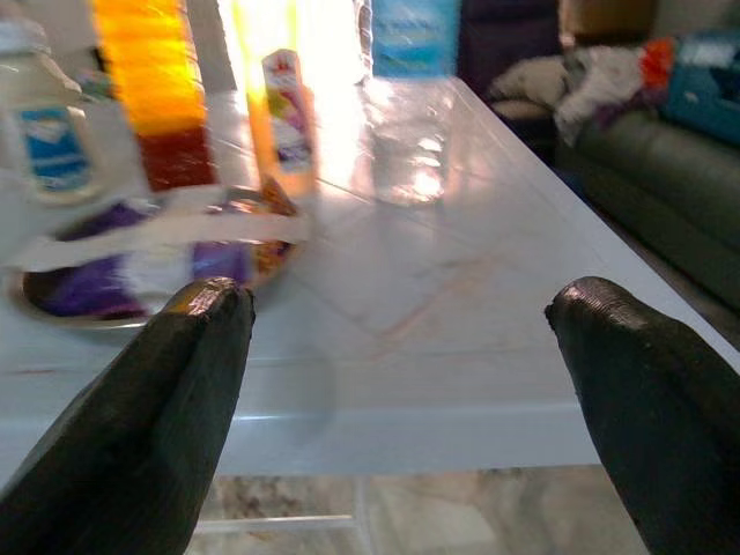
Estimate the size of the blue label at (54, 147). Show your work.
Actual size: about 6.4 cm
Edges: (44, 109), (66, 189)
Size in pixels = sqrt((66 - 44)^2 + (189 - 109)^2) = 83 px
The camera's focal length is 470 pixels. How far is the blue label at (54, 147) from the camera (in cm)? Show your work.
Depth = focal length * actual size / size in pixels = 470 * 6.4 / 83 = 36.2 cm
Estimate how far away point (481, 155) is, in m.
0.477
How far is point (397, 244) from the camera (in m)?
0.331
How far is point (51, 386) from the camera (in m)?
0.220
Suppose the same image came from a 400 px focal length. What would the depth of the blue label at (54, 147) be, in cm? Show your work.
Depth = focal length * actual size / size in pixels = 400 * 6.4 / 83 = 30.8 cm
